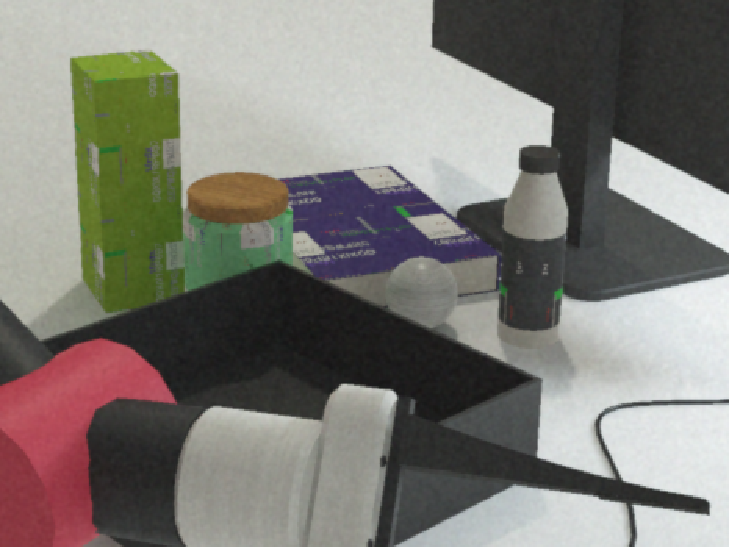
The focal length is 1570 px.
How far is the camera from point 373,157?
1.622 metres

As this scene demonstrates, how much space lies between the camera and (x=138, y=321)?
1104 mm

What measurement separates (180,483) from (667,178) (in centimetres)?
101.8

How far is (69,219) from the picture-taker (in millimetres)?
1448

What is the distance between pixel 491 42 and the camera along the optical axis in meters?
1.500

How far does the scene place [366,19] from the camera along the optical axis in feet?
7.031

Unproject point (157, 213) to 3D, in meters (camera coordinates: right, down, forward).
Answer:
(-0.166, -0.048, 1.246)

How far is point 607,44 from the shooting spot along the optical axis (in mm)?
1309

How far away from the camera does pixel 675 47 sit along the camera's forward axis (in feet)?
4.112

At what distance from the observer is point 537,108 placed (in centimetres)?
178.1

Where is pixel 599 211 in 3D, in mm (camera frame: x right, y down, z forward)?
(203, -54, 1371)

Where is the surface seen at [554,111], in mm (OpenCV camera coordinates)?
(165, -141, 1375)

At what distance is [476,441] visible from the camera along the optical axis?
2.100 ft

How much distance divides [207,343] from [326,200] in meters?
0.290
